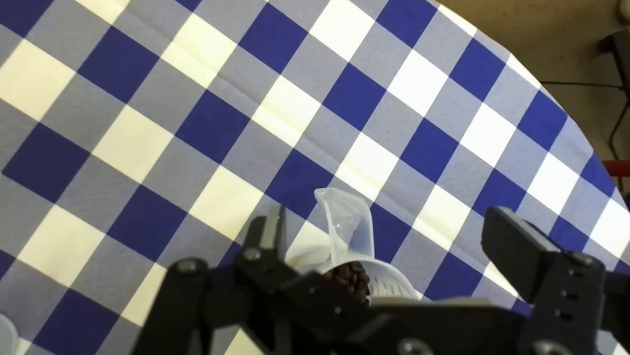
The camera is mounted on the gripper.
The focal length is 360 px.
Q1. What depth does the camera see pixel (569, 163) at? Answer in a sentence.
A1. Pixel (569, 163) is at a depth of 34.3 centimeters.

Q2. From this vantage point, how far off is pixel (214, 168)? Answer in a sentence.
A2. Seen from the camera, pixel (214, 168) lies at a depth of 28.8 centimeters.

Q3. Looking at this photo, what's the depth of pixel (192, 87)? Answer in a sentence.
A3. In camera coordinates, pixel (192, 87) has a depth of 28.7 centimeters.

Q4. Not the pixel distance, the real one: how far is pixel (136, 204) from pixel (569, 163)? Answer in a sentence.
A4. Pixel (136, 204) and pixel (569, 163) sit about 38.6 centimeters from each other.

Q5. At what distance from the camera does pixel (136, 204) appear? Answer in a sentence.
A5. The distance from the camera to pixel (136, 204) is 27.7 centimeters.

